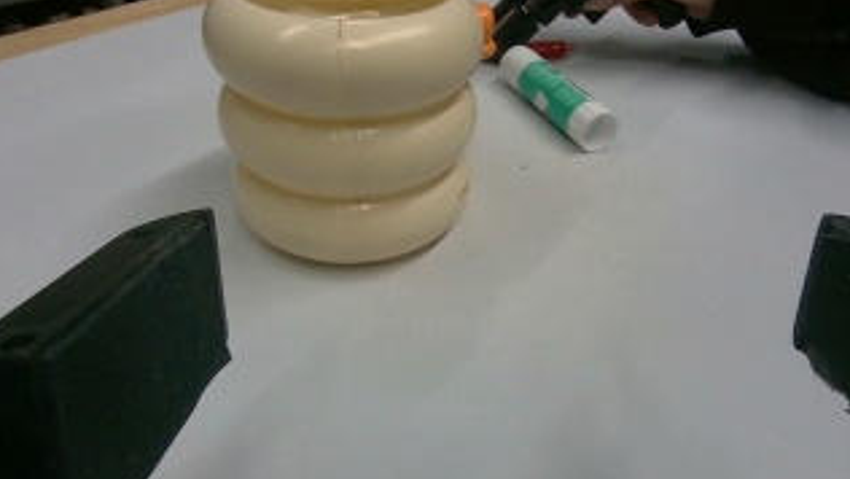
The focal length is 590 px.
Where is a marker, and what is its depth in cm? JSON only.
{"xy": [582, 119], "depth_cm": 31.7}
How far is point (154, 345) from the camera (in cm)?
7.1
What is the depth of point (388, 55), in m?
0.19
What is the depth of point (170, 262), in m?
0.07
